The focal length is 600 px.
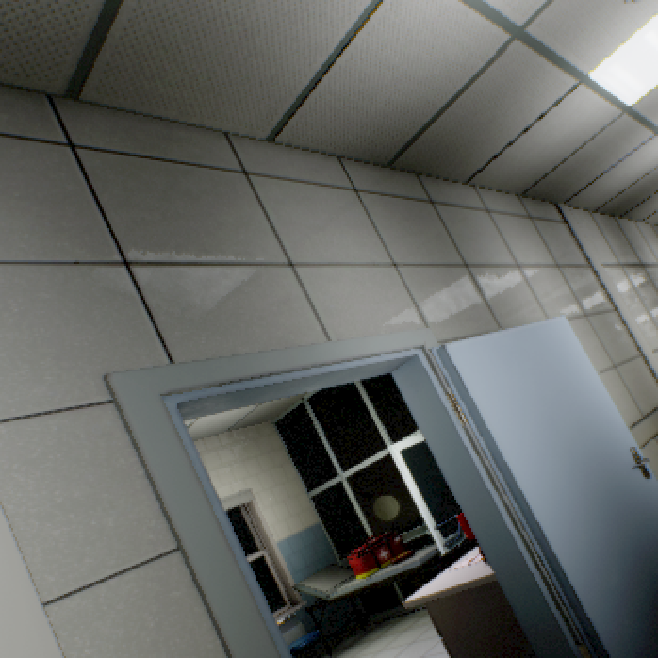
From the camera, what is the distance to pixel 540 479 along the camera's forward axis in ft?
9.81

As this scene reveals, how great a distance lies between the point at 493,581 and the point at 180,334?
213 centimetres

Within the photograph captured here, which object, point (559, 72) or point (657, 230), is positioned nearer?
point (559, 72)

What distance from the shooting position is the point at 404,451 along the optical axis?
6.61 metres

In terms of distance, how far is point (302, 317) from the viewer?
104 inches

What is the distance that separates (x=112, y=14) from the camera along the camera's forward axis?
223 centimetres

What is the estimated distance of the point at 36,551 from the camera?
1.45 metres

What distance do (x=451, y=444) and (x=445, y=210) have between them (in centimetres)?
187

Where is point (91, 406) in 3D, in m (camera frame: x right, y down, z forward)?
(-0.69, 0.24, 1.78)

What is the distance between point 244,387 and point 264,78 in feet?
4.54

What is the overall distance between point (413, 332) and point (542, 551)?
1.27 metres

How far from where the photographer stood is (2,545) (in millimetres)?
1394

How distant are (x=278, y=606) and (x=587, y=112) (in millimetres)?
6466

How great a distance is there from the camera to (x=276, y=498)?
8325 mm

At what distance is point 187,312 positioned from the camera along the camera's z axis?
2.23m

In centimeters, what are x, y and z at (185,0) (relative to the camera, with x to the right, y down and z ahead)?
(-48, -108, 230)

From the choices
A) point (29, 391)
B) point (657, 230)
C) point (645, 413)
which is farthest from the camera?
point (657, 230)

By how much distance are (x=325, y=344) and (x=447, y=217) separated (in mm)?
1971

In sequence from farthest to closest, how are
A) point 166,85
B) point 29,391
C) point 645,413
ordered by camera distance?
point 645,413 > point 166,85 > point 29,391

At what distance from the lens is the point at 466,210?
14.8ft

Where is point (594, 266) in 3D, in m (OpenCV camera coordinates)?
(2.56, -0.55, 5.90)

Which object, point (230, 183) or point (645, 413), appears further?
point (645, 413)

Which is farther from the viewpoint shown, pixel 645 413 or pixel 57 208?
pixel 645 413
